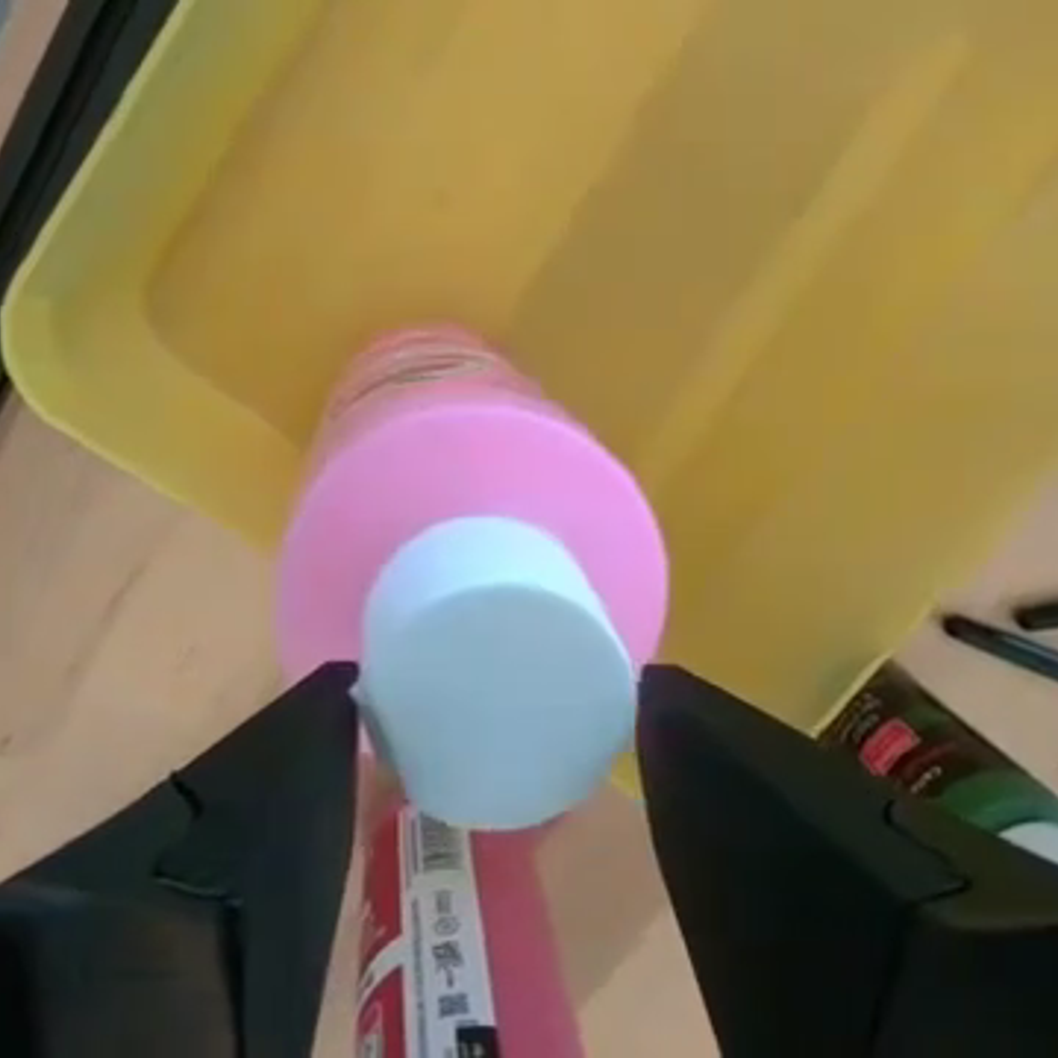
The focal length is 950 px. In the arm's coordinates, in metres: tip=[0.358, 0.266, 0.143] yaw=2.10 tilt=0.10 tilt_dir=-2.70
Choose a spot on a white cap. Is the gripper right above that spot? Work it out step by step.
White cap: at (486, 662)
Going straight down, the gripper lands at: (496, 704)
Error right in the image ≈ -0.003 m
Error up in the image ≈ 0.011 m
Image right, in the arm's axes = (cos(yaw), sin(yaw)) = (cos(2.10), sin(2.10)) = (-0.505, 0.863)
Image up, in the arm's axes = (-sin(yaw), cos(yaw)) = (-0.863, -0.505)
Move = error right × image right + error up × image up = -0.003 × (-0.505, 0.863) + 0.011 × (-0.863, -0.505) = (-0.008, -0.008) m
Goal = tip + move = (0.358, 0.266) + (-0.008, -0.008) = (0.350, 0.258) m
Distance to move = √((-0.008)² + (-0.008)²) = 0.011 m
Lined up (within 0.02 m)? 0.011 < 0.02, so yes
